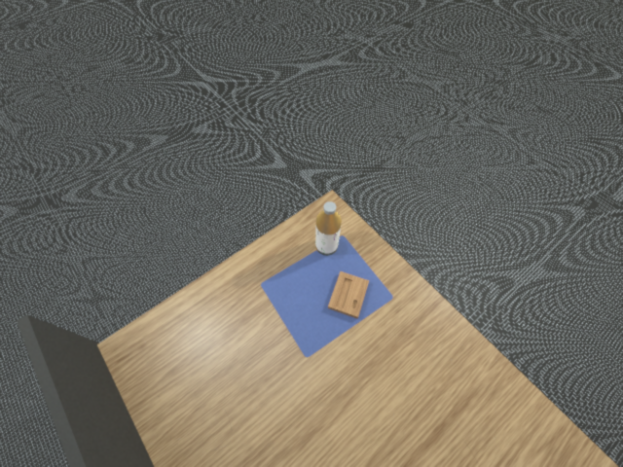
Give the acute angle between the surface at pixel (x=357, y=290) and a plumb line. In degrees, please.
90
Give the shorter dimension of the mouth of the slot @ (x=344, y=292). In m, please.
0.021
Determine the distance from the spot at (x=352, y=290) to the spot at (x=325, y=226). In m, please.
0.198
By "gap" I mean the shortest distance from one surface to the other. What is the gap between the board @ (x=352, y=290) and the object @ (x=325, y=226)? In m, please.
0.063
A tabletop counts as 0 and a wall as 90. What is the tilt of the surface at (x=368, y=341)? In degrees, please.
0
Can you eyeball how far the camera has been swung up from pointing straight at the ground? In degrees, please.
30
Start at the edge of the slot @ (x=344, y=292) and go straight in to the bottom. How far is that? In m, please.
0.008
